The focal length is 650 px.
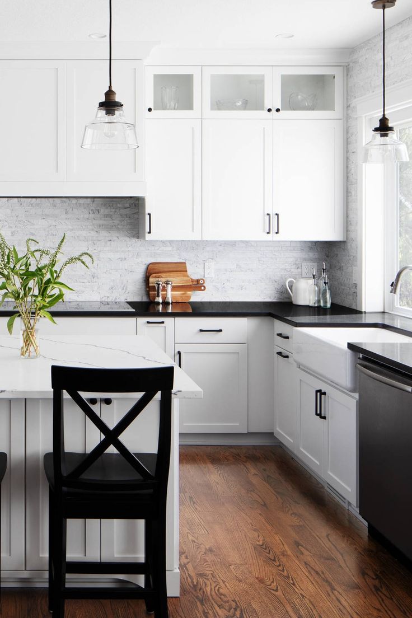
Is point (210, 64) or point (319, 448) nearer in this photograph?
point (319, 448)

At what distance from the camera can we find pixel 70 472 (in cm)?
201

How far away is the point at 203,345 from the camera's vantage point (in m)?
4.23

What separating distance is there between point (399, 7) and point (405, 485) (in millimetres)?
2478

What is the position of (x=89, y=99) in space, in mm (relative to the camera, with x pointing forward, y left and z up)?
(4266, 770, 1382)

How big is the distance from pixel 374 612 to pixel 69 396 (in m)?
1.32

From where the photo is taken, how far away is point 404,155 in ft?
9.46

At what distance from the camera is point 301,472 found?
12.3 feet

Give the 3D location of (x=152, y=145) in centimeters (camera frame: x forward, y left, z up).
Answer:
(440, 36, 111)

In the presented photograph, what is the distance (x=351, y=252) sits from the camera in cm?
447

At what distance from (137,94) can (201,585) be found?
3096 millimetres

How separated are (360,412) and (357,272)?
1.68 meters

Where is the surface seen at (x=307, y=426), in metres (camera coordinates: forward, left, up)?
(3.64, -0.57, -0.66)

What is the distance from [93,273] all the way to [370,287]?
6.52 feet

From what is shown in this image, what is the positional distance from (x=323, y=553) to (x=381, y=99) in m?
2.64

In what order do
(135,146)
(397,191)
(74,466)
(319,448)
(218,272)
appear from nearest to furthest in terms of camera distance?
(74,466), (135,146), (319,448), (397,191), (218,272)

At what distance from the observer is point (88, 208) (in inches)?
187

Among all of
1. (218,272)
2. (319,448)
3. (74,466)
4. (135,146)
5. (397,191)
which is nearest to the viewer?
(74,466)

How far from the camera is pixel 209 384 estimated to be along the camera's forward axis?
4262 millimetres

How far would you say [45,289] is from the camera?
9.05 feet

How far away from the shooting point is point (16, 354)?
285cm

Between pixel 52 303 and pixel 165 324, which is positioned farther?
pixel 165 324

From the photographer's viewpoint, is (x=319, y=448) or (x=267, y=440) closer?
(x=319, y=448)
